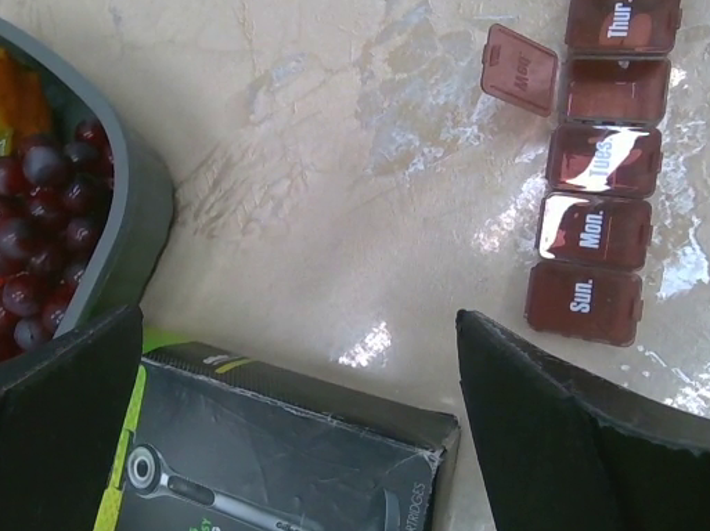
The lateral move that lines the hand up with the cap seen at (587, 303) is 0.11 m to the right.
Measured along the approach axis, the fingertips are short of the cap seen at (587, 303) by 0.03 m.
